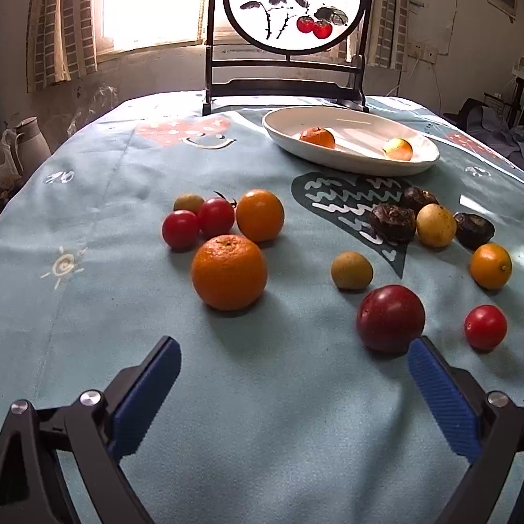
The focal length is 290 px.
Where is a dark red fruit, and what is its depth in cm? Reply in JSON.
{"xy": [391, 319], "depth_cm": 14.0}
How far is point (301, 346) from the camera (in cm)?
15.6
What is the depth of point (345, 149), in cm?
38.0
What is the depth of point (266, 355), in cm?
14.9
